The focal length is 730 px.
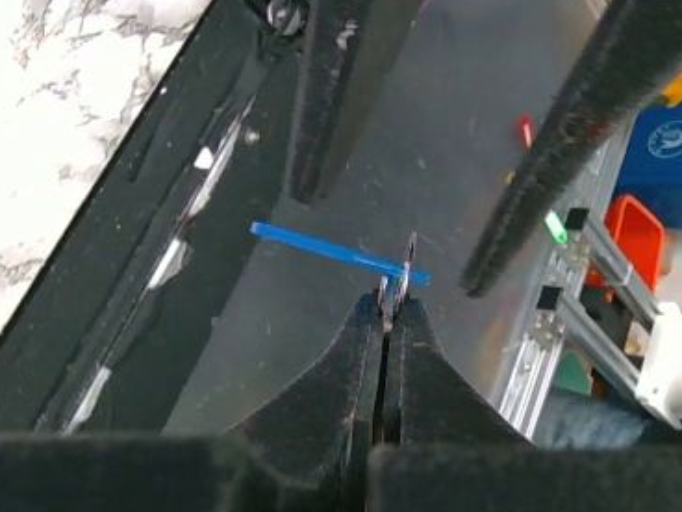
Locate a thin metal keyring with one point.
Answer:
(406,266)

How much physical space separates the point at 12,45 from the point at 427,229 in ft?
1.280

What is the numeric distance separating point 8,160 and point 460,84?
0.434 meters

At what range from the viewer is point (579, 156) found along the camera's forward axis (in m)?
0.098

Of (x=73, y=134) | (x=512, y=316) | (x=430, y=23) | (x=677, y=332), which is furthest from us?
(x=677, y=332)

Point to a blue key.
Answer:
(323,249)

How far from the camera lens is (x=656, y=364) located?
97.1 cm

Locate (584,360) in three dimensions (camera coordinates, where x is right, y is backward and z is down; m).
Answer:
(0.336, -0.976, 0.145)

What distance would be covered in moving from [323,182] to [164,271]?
40.8 centimetres

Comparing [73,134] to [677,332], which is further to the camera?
[677,332]

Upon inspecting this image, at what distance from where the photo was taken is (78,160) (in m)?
0.469

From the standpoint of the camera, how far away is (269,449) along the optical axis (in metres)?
0.077

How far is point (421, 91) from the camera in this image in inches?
26.74

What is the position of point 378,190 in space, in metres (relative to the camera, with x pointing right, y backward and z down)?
(0.035, -0.650, -0.059)

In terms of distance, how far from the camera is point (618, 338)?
39.13 inches

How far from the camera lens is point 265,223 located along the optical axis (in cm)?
56.6

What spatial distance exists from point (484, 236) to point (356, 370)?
31 millimetres

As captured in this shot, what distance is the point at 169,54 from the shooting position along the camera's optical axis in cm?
50.4

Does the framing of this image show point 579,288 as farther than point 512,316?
Yes
